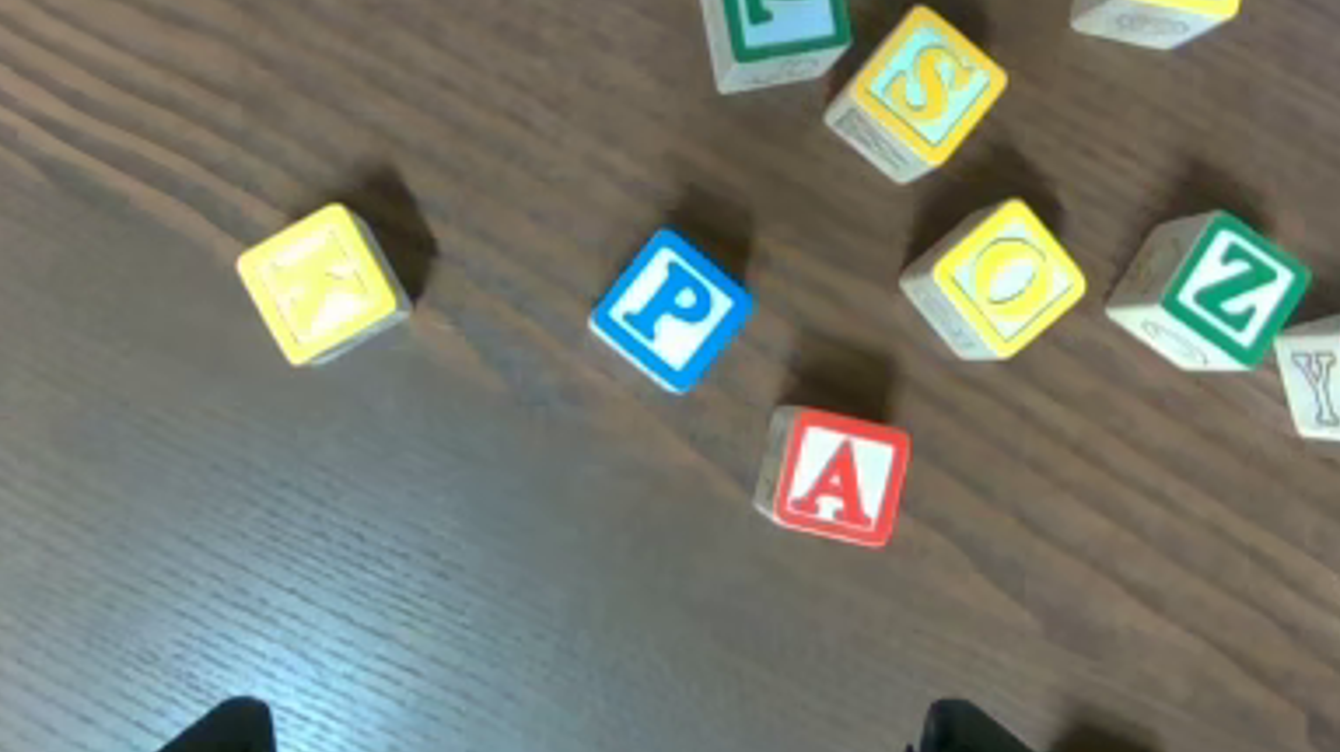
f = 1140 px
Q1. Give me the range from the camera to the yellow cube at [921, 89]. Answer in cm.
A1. 27.9 cm

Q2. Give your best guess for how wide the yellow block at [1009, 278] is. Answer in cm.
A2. 3.0 cm

